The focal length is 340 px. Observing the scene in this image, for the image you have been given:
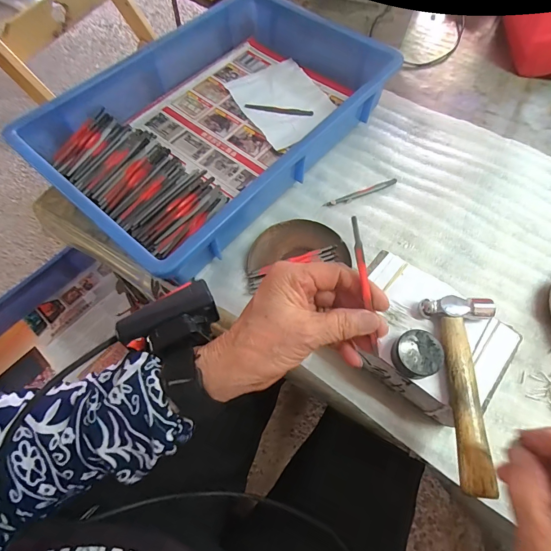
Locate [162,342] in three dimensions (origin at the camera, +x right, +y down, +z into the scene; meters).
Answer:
(-0.076, 0.045, 0.233)

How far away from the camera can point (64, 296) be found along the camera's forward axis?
68.3 cm

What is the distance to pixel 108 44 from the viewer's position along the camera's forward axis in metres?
1.387

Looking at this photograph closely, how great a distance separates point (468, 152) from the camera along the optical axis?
45.9 cm

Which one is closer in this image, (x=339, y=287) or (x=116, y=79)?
(x=339, y=287)

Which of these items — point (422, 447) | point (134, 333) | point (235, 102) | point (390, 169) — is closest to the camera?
point (134, 333)

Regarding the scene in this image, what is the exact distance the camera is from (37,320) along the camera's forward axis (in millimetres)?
659

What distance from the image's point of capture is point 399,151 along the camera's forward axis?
1.544 feet

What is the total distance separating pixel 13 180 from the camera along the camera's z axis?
1073 millimetres

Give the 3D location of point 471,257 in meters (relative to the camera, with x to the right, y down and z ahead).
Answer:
(0.230, -0.022, 0.397)

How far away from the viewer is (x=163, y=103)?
50.8 cm

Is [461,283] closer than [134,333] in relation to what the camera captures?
No

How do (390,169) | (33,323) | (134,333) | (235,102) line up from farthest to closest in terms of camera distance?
(33,323) > (235,102) > (390,169) > (134,333)

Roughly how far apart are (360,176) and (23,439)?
0.429m

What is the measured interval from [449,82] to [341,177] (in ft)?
0.931

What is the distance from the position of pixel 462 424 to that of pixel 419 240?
0.213 meters

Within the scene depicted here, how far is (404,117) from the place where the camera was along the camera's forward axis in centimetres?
49.9

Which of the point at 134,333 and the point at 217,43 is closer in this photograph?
the point at 134,333

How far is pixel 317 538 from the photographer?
14.00 inches

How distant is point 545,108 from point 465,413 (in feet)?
1.660

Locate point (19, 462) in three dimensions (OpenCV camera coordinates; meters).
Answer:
(-0.161, 0.117, 0.222)

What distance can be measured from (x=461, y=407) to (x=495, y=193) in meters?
0.293

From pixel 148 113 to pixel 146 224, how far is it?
0.669 ft
